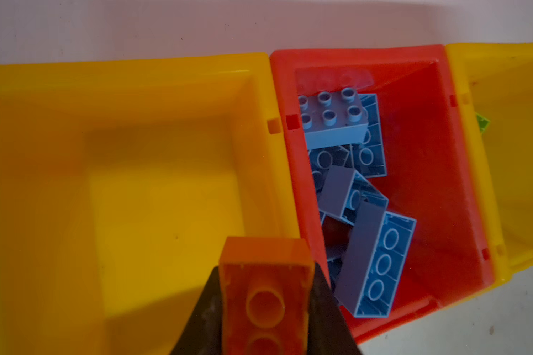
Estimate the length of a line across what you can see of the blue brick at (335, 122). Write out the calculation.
Real size ≈ 3.4 cm
Endpoints: (331, 93), (339, 145)
Apparent size = √((339 − 331)² + (145 − 93)²) = 53 px
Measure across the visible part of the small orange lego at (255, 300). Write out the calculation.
Real size ≈ 2.7 cm
Endpoints: (222, 300), (308, 300)
Apparent size = 308 − 222 = 86 px
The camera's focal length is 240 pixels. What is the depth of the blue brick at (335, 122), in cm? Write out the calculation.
Distance from the camera = focal length × real size ÷ apparent size = 240 × 3.4 ÷ 53 = 15.4 cm
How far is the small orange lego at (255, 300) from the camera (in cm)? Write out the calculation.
Distance from the camera = focal length × real size ÷ apparent size = 240 × 2.7 ÷ 86 = 7.5 cm
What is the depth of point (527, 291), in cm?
26.4
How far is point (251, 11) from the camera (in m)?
0.205
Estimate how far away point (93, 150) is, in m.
0.159
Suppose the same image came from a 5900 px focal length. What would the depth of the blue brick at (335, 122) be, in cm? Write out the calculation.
Distance from the camera = focal length × real size ÷ apparent size = 5900 × 3.4 ÷ 53 = 378.5 cm
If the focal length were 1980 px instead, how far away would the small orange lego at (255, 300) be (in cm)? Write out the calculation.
Distance from the camera = focal length × real size ÷ apparent size = 1980 × 2.7 ÷ 86 = 62.2 cm
